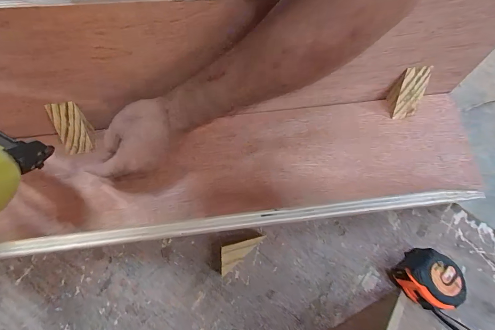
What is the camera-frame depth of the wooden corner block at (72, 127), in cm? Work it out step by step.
Opposite edges: (61, 102), (85, 153)
True size across the line of sight ~ 7.7 cm
Apparent size = sqrt((85 - 61)**2 + (153 - 102)**2) = 56 px
Focal length ~ 270 px
Distance = focal length * true size / apparent size = 270 * 7.7 / 56 = 37.1 cm
